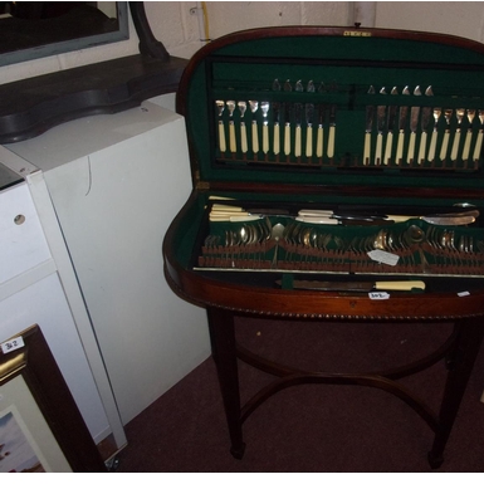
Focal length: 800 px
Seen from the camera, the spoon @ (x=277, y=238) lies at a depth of 1.856 m.
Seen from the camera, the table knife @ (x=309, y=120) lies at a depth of 1.901 m.
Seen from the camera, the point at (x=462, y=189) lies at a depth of 1.918 m.
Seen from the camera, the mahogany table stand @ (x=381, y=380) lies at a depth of 1.982 m.
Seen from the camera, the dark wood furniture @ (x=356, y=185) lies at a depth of 1.939 m.
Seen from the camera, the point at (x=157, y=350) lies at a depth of 2.132 m.
